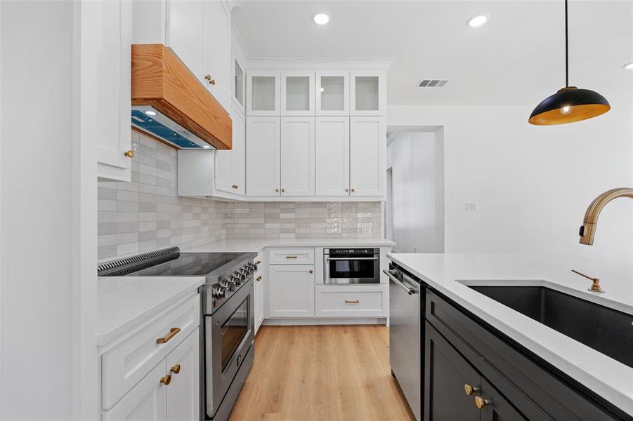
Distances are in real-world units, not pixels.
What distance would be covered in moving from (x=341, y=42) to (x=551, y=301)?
2.63 m

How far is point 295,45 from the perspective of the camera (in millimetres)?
2844

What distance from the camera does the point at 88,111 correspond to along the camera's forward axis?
2.28 ft

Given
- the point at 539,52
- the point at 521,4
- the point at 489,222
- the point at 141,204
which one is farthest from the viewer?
the point at 489,222

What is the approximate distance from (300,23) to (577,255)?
5053mm

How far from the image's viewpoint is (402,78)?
353cm

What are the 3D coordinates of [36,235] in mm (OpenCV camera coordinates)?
(-631, 56, 658)

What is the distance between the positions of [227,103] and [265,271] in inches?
63.3

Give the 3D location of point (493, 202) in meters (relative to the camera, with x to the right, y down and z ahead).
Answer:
(2.67, -0.12, 4.40)

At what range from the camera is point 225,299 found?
1.52 m

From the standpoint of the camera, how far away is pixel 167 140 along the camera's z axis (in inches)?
79.1

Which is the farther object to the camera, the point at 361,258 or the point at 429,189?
the point at 429,189

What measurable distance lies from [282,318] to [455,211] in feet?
9.87

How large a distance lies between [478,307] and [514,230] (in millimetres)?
4274

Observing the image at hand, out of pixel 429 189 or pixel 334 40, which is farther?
pixel 429 189

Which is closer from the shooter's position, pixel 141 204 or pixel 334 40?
pixel 141 204

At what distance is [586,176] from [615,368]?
5.28 m

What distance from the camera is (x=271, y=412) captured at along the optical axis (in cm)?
172

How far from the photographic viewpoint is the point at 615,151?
4426 mm

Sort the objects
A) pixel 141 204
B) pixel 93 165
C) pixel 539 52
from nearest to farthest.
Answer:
pixel 93 165, pixel 141 204, pixel 539 52

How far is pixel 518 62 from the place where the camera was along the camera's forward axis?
3.19m

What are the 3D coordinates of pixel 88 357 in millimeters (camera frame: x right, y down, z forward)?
(-526, 340, 674)

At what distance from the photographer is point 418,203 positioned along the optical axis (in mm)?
5590
